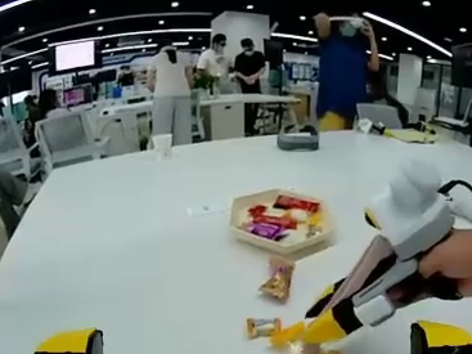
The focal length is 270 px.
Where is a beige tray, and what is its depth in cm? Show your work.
Pixel: (242, 202)
Edge pixels: (229, 222), (332, 222)
Apparent size = 332 − 229 = 103 px
True size ≈ 19.9 cm
Depth = focal length × true size / apparent size = 270 × 19.9 / 103 = 52.2 cm
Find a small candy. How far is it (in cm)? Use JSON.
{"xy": [260, 327], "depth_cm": 30.6}
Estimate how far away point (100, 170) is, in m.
0.834
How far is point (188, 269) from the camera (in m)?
0.413
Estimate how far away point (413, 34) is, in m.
4.164
